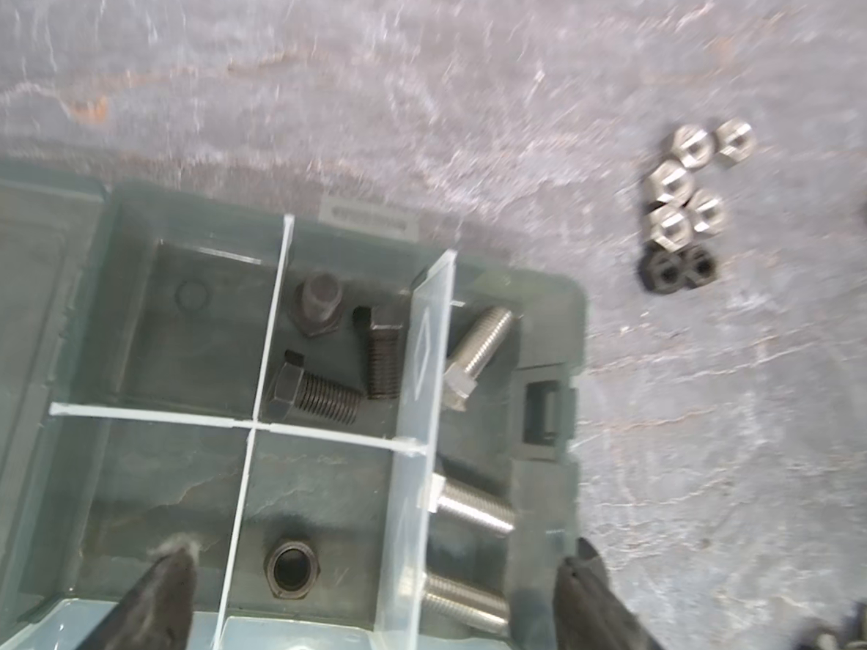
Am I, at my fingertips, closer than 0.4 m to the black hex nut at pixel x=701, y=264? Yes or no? yes
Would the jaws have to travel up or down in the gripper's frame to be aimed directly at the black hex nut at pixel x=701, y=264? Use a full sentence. In the tool frame, pointing straight at the black hex nut at pixel x=701, y=264 requires the gripper to move down.
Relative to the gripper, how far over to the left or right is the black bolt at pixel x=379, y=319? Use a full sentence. The lateral shift required before the jaws line up with the black bolt at pixel x=379, y=319 is 0.005 m to the right.
